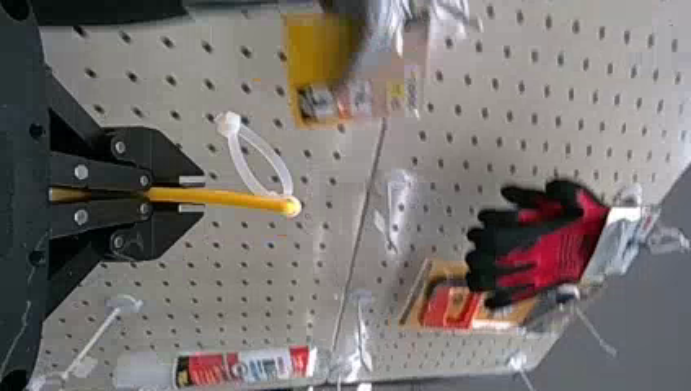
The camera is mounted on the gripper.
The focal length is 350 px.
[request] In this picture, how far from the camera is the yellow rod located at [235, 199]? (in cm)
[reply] About 13.3 cm.
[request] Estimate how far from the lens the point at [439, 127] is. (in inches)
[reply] About 13.6 in.
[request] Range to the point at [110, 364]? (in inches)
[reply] About 17.9 in.
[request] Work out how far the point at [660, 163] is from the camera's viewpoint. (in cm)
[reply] About 41.9 cm.
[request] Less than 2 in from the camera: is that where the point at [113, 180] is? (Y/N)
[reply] N.
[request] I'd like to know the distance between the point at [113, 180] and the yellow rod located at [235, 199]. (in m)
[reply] About 0.040 m.
